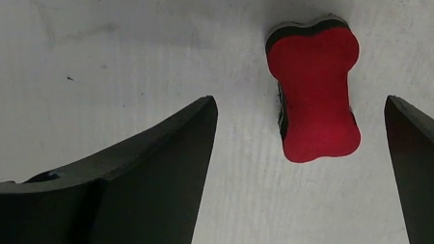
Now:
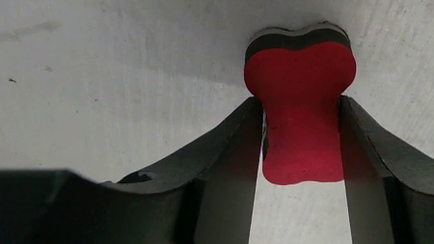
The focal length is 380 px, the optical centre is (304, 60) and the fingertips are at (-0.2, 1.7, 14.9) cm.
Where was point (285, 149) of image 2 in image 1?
[302, 127]
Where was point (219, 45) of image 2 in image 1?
[253, 39]
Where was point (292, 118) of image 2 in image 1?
[307, 97]
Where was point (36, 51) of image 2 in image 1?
[95, 50]
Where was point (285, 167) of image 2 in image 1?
[302, 144]
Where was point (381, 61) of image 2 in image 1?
[386, 48]
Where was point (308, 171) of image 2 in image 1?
[322, 147]
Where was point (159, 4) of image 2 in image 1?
[205, 4]
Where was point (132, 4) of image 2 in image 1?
[182, 5]
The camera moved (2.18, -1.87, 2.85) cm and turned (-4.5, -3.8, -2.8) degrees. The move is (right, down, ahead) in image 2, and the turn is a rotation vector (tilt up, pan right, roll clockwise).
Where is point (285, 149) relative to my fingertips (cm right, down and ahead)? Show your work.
Match in image 1: (302, 127)
Lens distortion: small
Corrected for the turn = (302, 127) rotated by (4.5, 3.8, 2.8) degrees = (325, 97)
Shift in y = 97 - 149 = -52 px
Pixels from centre = 97 - 60 = 37 px
Depth = (focal length * move down - pixels from centre * move ahead) / shift = (380 * (-1.87) - 37 * 2.85) / (-52) = (-710.6 - 105.45) / (-52) = -816.05 / (-52) = 15.7 cm
Right of the camera = (x - centre x) * depth / focal length = (285 - 304) * 15.7 / 380 = -0.8 cm
Down from the camera = (y - centre y) * depth / focal length = (149 - 60) * 15.7 / 380 = 3.7 cm
Offset = (right, down, depth) - fingertips = (-0.8, 3.7, 15.7) - (-0.2, 1.7, 14.9) = (-0.6, 2.0, 0.8) cm
Between the fingers? no
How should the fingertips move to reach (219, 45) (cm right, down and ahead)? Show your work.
Match in image 1: (253, 39)
Lens distortion: small
Corrected for the turn = (253, 39) rotated by (4.5, 3.8, 2.8) degrees = (280, 7)
Shift in x = 280 - 219 = 61 px
Pixels from centre = 280 - 304 = -24 px
Depth = (focal length * move right - pixels from centre * move ahead) / shift = (380 * 2.18 - (-24) * 2.85) / 61 = (828.4 - (-68.4)) / 61 = 896.8 / 61 = 14.7 cm
Right of the camera = (x - centre x) * depth / focal length = (219 - 304) * 14.7 / 380 = -3.3 cm
Down from the camera = (y - centre y) * depth / focal length = (45 - 60) * 14.7 / 380 = -0.6 cm
Offset = (right, down, depth) - fingertips = (-3.3, -0.6, 14.7) - (-0.2, 1.7, 14.9) = (-3.1, -2.3, -0.2) cm
Between the fingers? no
